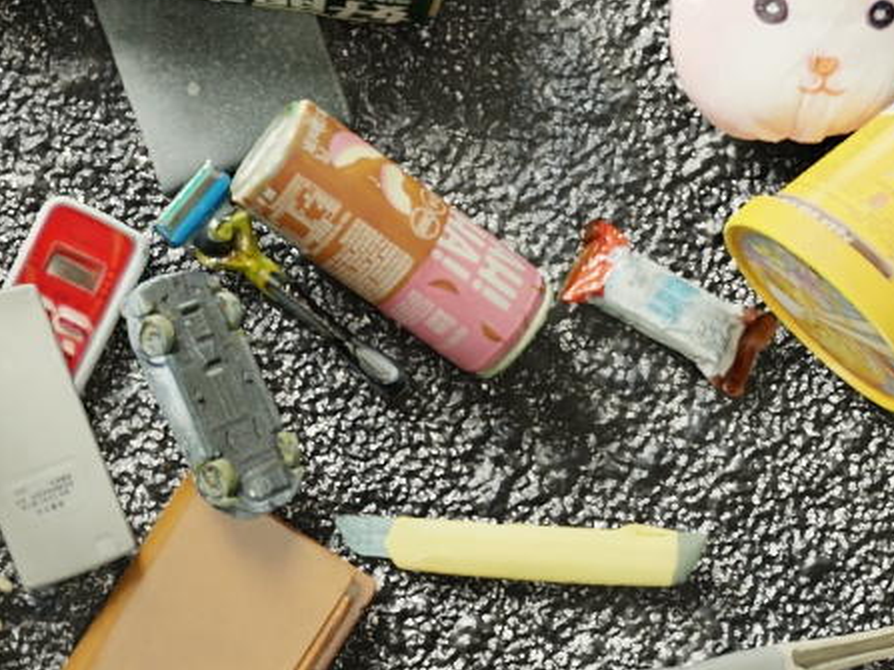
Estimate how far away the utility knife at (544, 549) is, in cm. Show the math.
Opposite edges: (345, 544), (700, 558)
True size across the view ≈ 16.9 cm
Size in pixels = √((700 - 345)² + (558 - 544)²) = 355 px
Focal length ≈ 1840 px
Distance = focal length × true size / size in pixels = 1840 × 16.9 / 355 = 87.6 cm
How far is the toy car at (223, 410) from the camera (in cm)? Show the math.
Opposite edges: (162, 274), (265, 514)
True size across the view ≈ 12.1 cm
Size in pixels = √((265 - 162)² + (514 - 274)²) = 261 px
Distance = focal length × true size / size in pixels = 1840 × 12.1 / 261 = 85.3 cm
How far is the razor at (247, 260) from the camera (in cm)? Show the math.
Opposite edges: (159, 214), (409, 379)
True size across the view ≈ 14.0 cm
Size in pixels = √((409 - 159)² + (379 - 214)²) = 300 px
Distance = focal length × true size / size in pixels = 1840 × 14.0 / 300 = 85.9 cm
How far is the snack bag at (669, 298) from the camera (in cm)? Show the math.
Opposite edges: (583, 233), (772, 342)
True size across the view ≈ 10.2 cm
Size in pixels = √((772 - 583)² + (342 - 233)²) = 218 px
Distance = focal length × true size / size in pixels = 1840 × 10.2 / 218 = 86.1 cm
